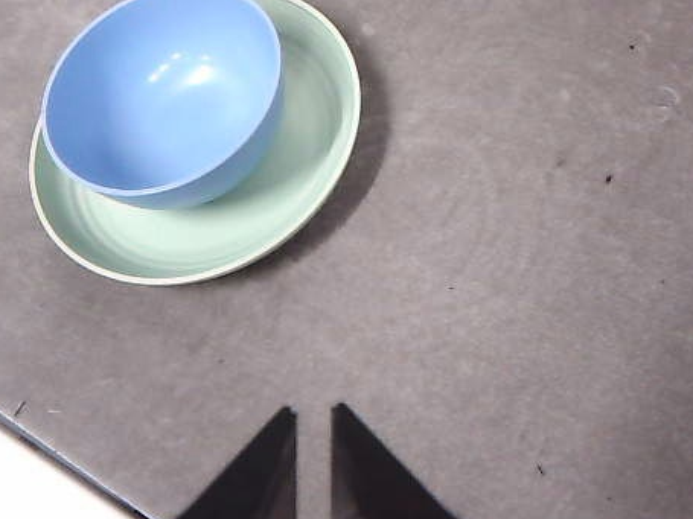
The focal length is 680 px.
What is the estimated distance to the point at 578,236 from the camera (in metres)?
0.34

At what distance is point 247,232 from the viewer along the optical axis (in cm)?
37.1

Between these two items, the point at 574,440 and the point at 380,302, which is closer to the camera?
the point at 574,440

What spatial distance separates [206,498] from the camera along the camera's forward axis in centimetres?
8.8

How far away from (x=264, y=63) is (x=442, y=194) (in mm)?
123

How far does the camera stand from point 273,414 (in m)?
0.33

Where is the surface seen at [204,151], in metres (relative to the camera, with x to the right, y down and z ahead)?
(-0.083, -0.064, 0.400)

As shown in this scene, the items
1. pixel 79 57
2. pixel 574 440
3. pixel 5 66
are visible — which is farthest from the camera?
pixel 5 66

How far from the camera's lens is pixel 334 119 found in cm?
38.8

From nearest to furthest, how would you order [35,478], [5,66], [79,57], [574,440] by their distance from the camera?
[574,440] → [35,478] → [79,57] → [5,66]

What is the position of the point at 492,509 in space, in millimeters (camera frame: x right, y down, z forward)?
(63, 108, 300)

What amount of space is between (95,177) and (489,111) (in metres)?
0.22

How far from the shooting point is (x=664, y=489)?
0.29 metres

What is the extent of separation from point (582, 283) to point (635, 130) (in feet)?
0.29

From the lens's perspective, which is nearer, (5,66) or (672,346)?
(672,346)

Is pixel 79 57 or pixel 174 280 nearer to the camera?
pixel 174 280

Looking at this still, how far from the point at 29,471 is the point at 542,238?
28.7 centimetres

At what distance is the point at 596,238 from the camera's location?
1.121 feet

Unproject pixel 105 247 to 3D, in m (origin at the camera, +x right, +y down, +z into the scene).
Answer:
(-0.140, -0.007, 0.393)

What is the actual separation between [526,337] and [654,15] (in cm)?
19.9

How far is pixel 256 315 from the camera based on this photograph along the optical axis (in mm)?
357

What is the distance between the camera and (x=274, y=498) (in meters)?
0.09

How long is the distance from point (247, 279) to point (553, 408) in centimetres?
16.5
